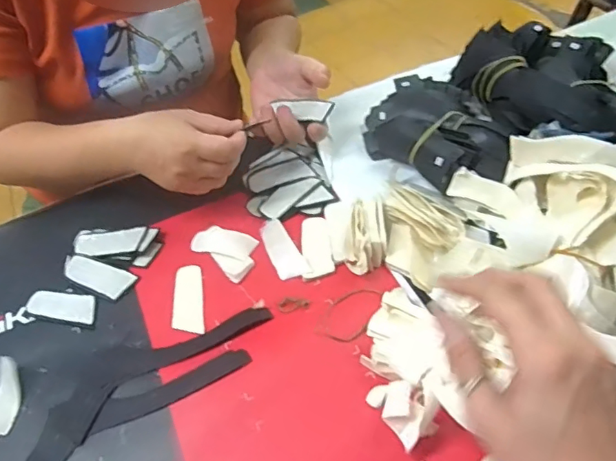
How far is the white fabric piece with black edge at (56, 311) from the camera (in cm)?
49.8
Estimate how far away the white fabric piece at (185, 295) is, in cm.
48.3
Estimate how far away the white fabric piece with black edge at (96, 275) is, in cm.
51.2
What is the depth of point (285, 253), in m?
0.500
